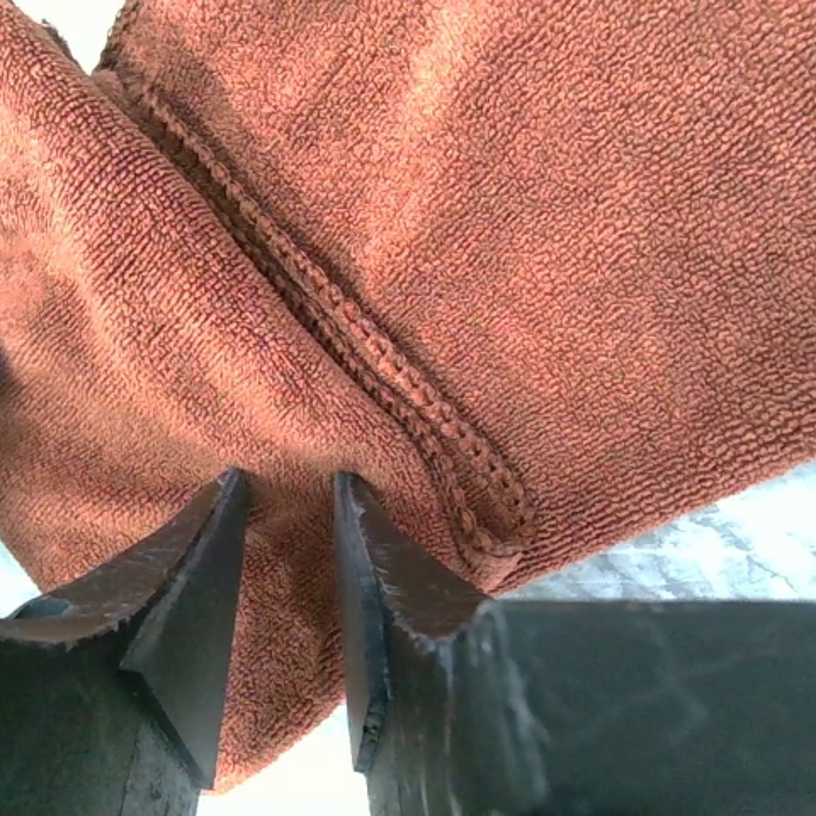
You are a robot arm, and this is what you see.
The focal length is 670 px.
> Is the gripper pointing at the brown cloth at [493, 259] tightly enough, meaning within 31 mm? Return a boolean.
false
> how much further forward from the fingertips to the brown cloth at [493, 259]
No need to be exact. Tell me briefly.
About 14 mm.
